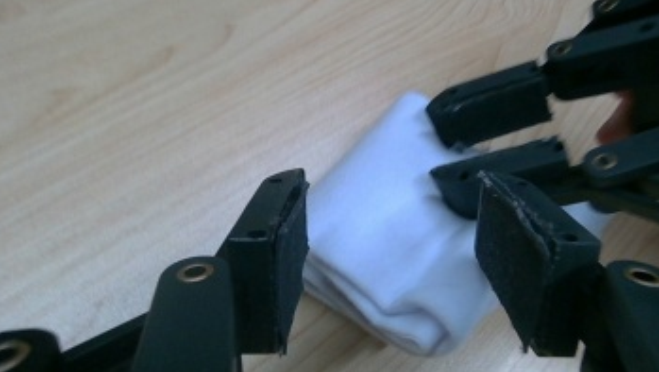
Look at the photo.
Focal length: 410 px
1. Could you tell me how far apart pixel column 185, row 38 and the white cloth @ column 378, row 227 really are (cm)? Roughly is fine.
14 centimeters
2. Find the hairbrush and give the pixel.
I can't spot any hairbrush.
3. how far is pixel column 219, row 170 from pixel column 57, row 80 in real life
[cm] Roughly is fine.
8 centimeters
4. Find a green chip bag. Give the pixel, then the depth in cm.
I can't find the green chip bag in this picture.
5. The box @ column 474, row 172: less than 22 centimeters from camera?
The camera can't see the box from here.
